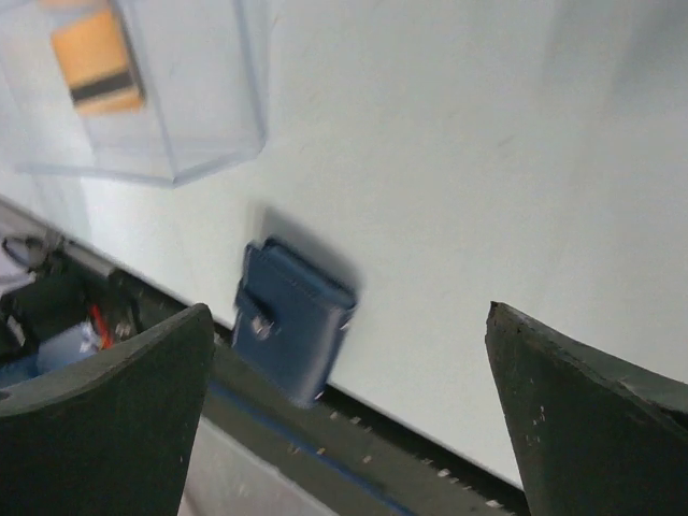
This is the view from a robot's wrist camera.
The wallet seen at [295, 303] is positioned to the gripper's left.
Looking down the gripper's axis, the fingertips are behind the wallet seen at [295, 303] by 0.076 m.
